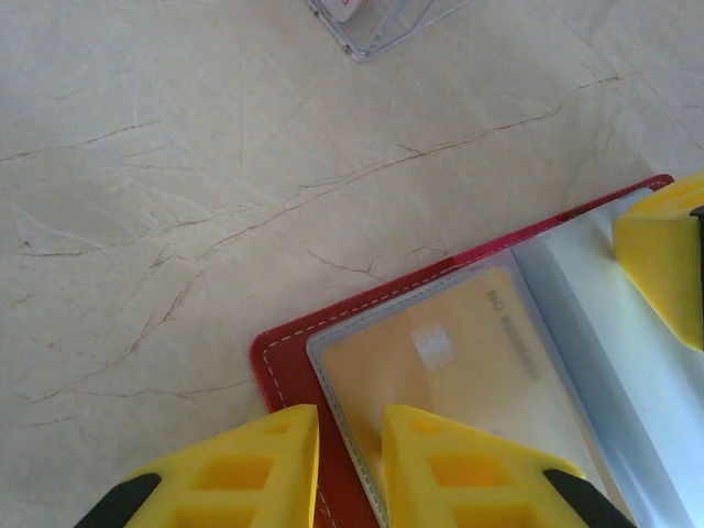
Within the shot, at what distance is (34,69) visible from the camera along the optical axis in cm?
9.6

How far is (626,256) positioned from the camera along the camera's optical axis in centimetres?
12.5

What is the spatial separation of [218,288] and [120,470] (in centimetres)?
4.1

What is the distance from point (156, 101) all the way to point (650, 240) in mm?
128

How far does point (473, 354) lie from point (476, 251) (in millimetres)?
31

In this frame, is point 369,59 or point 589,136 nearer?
point 369,59

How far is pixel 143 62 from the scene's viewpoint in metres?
0.104

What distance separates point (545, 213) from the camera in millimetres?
135

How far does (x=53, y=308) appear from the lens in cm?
8.7

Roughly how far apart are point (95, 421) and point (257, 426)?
34 millimetres

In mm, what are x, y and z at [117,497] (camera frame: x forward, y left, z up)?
(58, 31, -31)

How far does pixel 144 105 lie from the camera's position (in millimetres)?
102

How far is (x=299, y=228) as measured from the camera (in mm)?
108

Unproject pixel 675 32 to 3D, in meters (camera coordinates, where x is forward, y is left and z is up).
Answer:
(0.181, -0.139, 0.098)

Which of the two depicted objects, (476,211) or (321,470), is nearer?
(321,470)

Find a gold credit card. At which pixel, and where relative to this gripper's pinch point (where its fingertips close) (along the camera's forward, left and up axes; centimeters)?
[463, 352], offset (1.4, -2.8, 1.4)

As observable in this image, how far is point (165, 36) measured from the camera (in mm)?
107
